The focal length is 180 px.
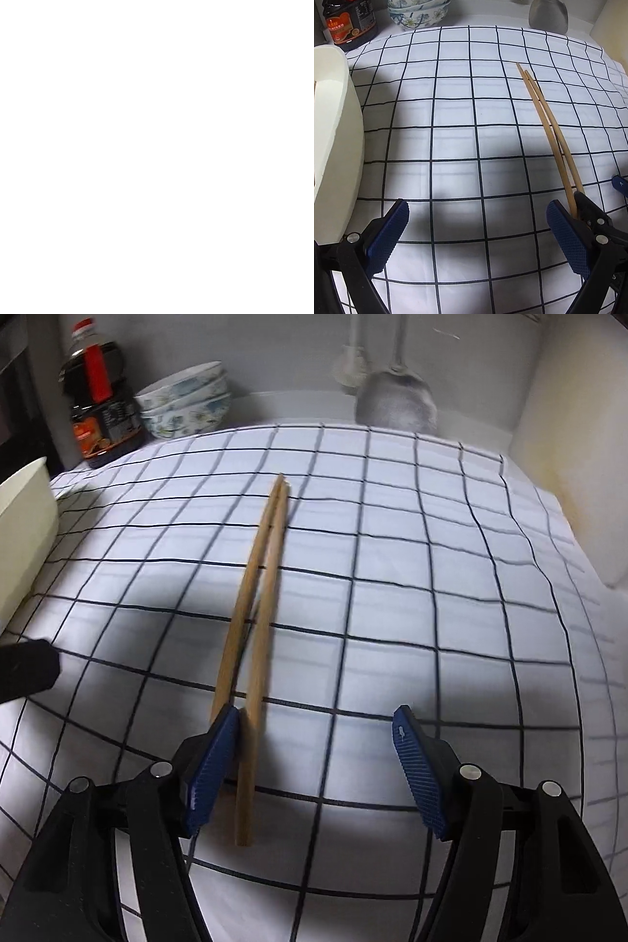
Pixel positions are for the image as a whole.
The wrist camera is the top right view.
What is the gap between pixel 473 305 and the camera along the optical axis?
0.121 meters

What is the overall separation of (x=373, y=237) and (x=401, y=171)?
0.339ft

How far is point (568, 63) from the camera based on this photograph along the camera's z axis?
25.8 cm

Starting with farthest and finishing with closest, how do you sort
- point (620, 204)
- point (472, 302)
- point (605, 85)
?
point (605, 85), point (620, 204), point (472, 302)

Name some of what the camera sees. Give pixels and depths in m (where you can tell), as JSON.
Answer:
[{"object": "bottle", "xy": [346, 3]}, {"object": "dish", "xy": [342, 136], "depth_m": 0.103}, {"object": "spatula", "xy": [549, 13], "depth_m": 0.242}]

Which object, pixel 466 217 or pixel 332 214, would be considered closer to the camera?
pixel 332 214

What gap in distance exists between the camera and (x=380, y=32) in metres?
0.279

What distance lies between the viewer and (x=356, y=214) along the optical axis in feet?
0.480

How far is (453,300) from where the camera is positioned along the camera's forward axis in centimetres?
12.2

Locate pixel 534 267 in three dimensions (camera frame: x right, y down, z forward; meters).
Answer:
(0.058, 0.104, 0.139)

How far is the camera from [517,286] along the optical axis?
0.131 meters

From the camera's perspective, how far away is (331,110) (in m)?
0.166

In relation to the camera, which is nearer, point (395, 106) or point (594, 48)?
point (395, 106)

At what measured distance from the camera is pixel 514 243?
0.488 ft

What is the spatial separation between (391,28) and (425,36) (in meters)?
0.126

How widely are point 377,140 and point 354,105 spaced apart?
0.055 metres

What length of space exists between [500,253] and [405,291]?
0.095 metres

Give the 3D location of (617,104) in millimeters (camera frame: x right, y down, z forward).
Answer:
(253, -89, 228)
